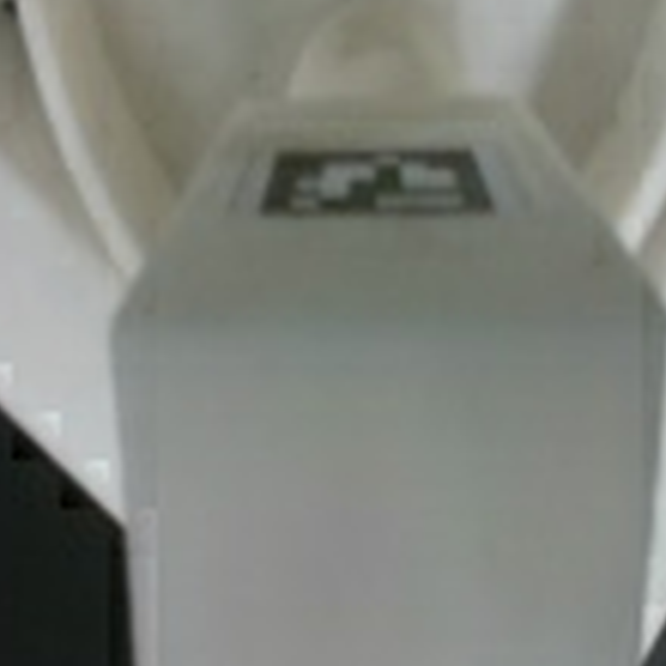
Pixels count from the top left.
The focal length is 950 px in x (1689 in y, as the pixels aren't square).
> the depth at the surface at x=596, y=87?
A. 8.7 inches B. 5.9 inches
B
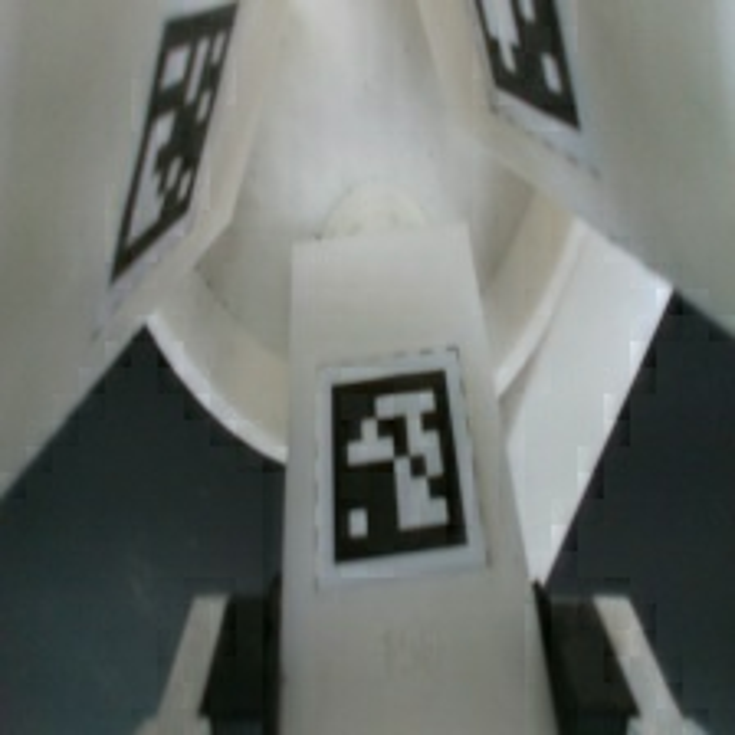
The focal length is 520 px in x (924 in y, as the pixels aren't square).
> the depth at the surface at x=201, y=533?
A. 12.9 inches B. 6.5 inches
B
